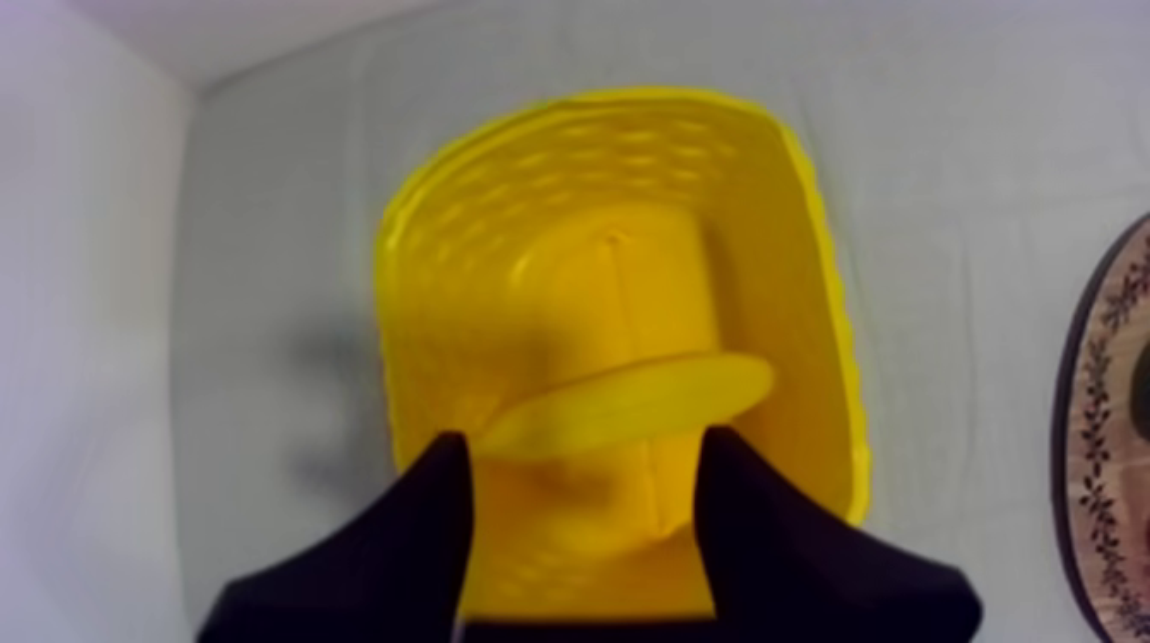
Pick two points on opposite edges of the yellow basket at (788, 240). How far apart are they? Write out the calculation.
True size ≈ 18.5 cm
Opposite edges: (385, 387), (851, 329)
Size in the image = √((851 - 385)² + (387 - 329)²) = 470 px
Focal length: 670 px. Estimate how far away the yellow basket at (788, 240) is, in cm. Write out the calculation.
Distance from the camera = focal length × true size / size in the image = 670 × 18.5 / 470 = 26.4 cm
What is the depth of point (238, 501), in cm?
40.3
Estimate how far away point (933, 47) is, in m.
0.351
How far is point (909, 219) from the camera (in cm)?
34.2
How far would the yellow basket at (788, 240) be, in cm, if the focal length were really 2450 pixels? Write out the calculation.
Distance from the camera = focal length × true size / size in the image = 2450 × 18.5 / 470 = 96.4 cm
